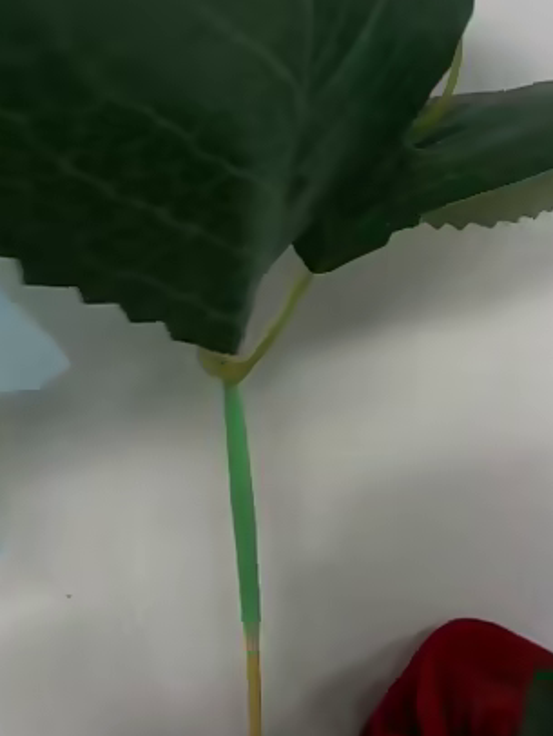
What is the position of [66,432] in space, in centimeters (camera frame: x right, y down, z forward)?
(-4.6, 1.4, 15.3)

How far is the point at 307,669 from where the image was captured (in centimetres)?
17.1

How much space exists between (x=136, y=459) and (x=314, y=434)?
4.1 centimetres

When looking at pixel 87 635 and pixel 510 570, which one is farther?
pixel 510 570

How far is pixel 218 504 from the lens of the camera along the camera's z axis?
0.535ft

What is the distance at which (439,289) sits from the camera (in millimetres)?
174

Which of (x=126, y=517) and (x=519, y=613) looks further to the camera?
(x=519, y=613)

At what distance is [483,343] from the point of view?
0.178 m

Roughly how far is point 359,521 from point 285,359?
0.042 metres

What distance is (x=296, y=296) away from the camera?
0.164 meters

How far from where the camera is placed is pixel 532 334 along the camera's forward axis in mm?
181

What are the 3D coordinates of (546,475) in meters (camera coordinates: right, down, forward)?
(0.067, 0.027, 0.184)

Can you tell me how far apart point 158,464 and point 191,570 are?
25 mm

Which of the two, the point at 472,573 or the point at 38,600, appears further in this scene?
the point at 472,573

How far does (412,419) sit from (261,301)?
0.151ft

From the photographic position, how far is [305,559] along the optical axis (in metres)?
0.169

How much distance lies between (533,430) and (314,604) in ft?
0.225

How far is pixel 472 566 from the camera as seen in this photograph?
0.180m

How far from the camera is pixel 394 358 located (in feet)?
0.564

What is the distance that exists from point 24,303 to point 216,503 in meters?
0.062

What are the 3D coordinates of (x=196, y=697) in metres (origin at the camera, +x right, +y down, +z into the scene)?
(-0.018, 0.075, 0.164)
